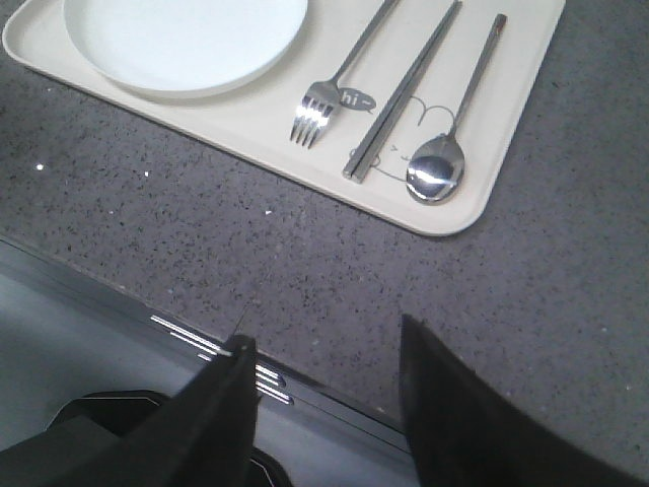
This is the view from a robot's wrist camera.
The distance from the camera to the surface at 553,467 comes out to six centimetres.
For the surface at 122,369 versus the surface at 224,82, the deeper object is the surface at 122,369.
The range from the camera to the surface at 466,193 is thirty-four centimetres.
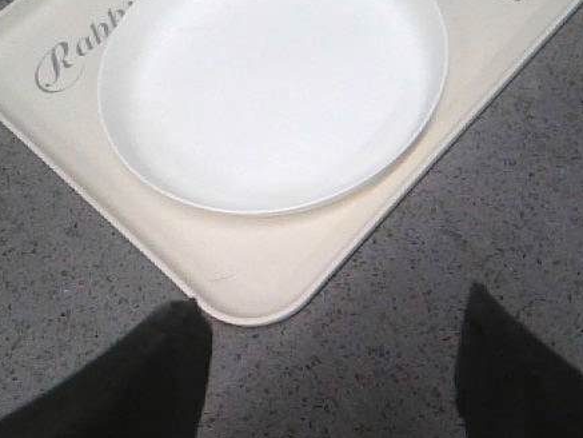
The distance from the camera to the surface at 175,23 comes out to thirty-eight centimetres.
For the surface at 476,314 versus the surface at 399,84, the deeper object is the surface at 399,84.
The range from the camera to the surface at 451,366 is twenty-eight centimetres.
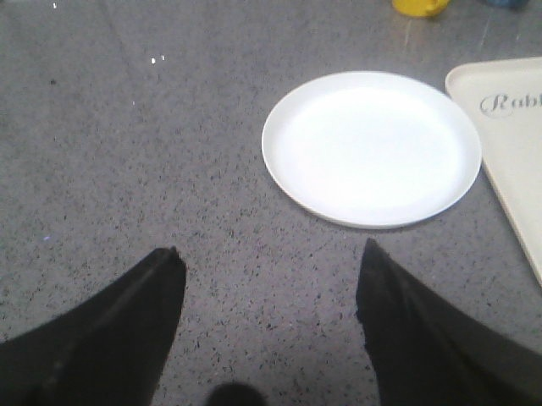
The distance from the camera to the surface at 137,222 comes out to thirty-five centimetres.
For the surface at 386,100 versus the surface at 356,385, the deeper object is the surface at 386,100.
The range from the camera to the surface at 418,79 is forty-four centimetres.
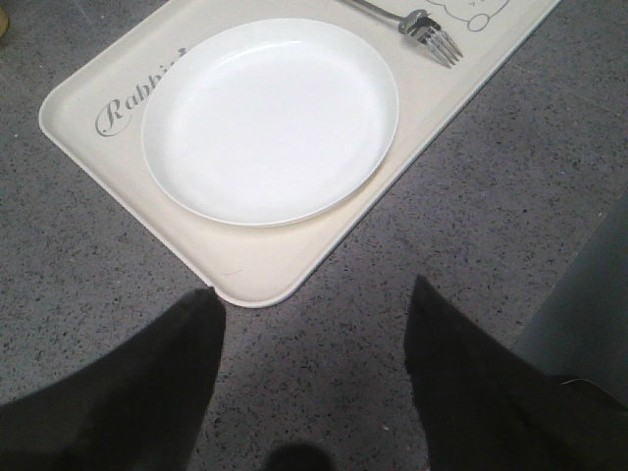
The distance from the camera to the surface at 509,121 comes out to thirty-four centimetres.
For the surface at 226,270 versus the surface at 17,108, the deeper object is the surface at 17,108.
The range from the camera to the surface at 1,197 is thirty-six centimetres.
